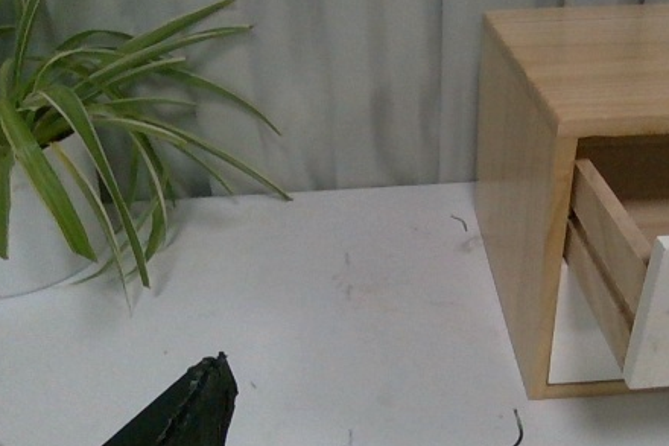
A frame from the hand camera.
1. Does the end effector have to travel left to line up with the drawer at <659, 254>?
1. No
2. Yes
1
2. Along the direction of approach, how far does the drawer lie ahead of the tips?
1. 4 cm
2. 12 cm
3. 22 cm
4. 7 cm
2
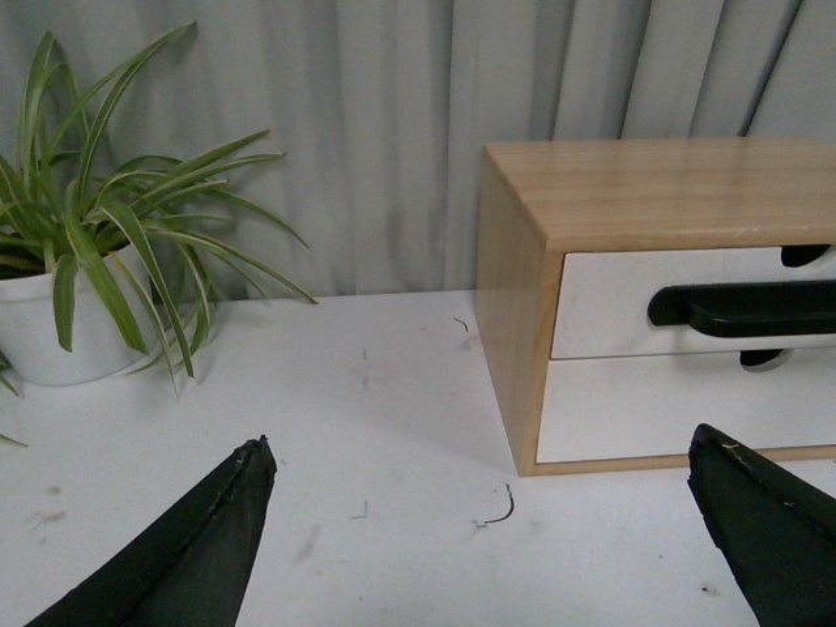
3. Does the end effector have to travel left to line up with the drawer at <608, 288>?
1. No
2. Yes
1
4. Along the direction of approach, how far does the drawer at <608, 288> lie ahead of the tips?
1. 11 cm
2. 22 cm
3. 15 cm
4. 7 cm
2
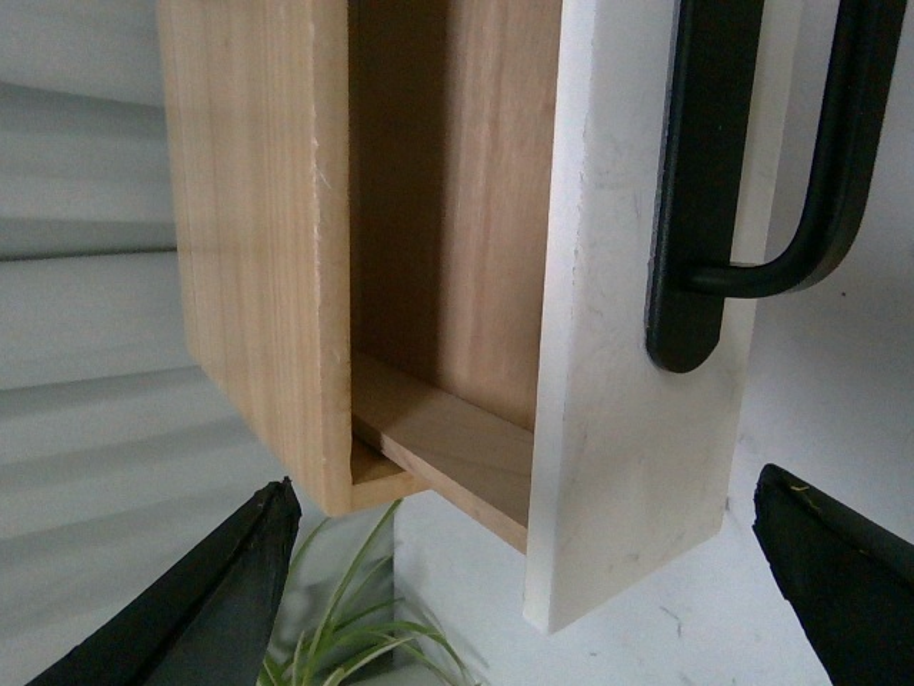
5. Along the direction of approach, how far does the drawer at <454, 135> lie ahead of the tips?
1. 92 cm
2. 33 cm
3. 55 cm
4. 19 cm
4
